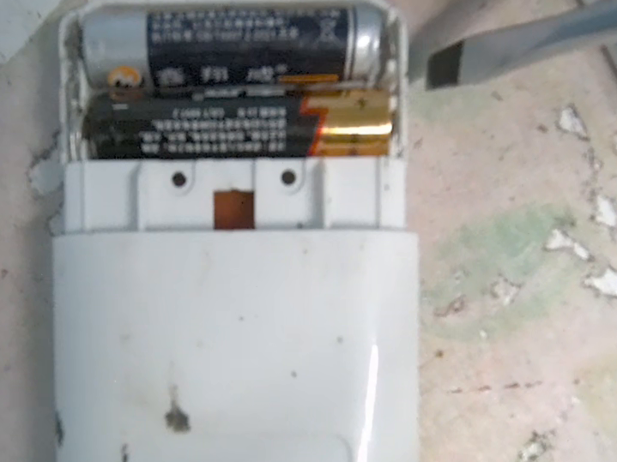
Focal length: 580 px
How long does the dark battery at [214, 122] measure from end to end?
Answer: 4.6 cm.
Tell me how far into the scene the dark battery at [214, 122] sits, measured from the camera.
Answer: I'd estimate 8.5 cm.
